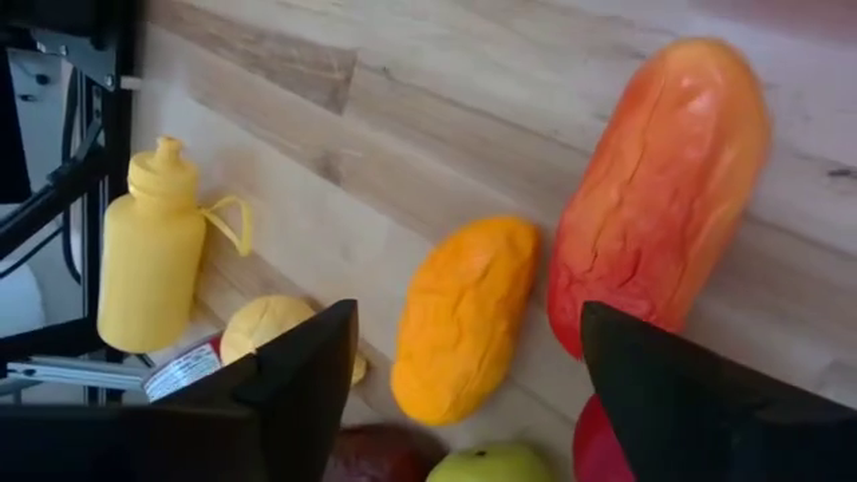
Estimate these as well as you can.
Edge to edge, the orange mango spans 2.1 inches.
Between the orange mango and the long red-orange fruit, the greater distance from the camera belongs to the orange mango.
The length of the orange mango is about 4.1 inches.
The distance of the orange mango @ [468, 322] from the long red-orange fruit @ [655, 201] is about 3.6 inches.
